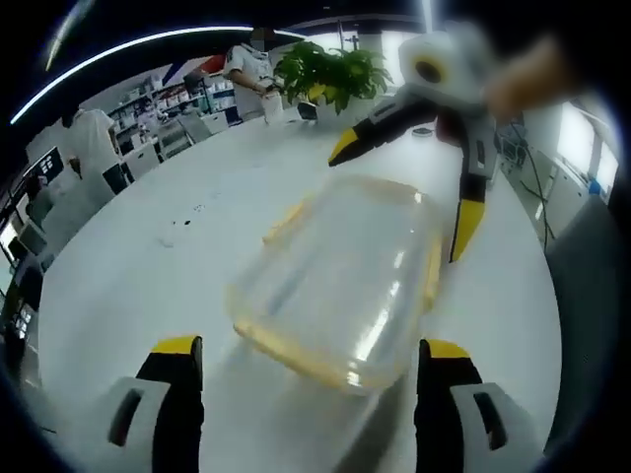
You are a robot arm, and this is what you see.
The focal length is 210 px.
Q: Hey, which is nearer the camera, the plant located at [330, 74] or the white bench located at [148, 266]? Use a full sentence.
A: Comparing the plant located at [330, 74] with the white bench located at [148, 266], the nearer to the camera is the white bench.
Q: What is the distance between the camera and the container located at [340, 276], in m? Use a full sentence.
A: The estimated depth of the container located at [340, 276] from the camera is 0.207 m.
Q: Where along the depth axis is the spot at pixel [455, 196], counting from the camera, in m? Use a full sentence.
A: The camera sees the spot at pixel [455, 196] at a depth of 0.301 m.
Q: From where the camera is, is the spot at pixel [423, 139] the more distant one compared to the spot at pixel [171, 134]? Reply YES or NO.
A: NO
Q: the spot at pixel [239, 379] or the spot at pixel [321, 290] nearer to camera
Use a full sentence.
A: The nearer to the camera, of the spot at pixel [239, 379] and the spot at pixel [321, 290], is the spot at pixel [239, 379].
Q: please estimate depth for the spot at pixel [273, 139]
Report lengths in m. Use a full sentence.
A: The estimated depth of the spot at pixel [273, 139] from the camera is 0.598 m.
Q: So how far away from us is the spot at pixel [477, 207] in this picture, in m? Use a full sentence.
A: In this image, the depth of the spot at pixel [477, 207] is roughly 0.119 m.
